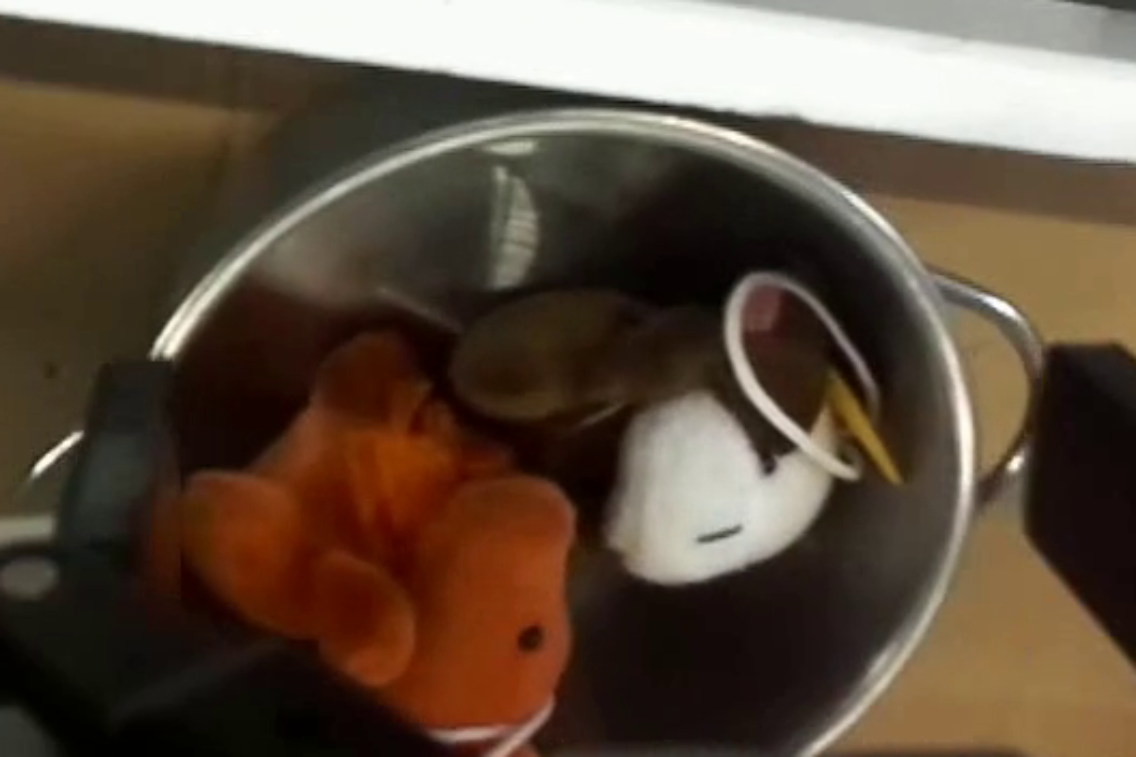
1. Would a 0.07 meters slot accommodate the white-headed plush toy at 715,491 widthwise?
Yep.
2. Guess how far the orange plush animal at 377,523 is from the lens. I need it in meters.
Around 0.238 meters.
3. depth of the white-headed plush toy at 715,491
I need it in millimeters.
237 millimeters or so.
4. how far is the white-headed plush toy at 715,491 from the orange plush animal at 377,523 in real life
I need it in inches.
They're about 2.0 inches apart.
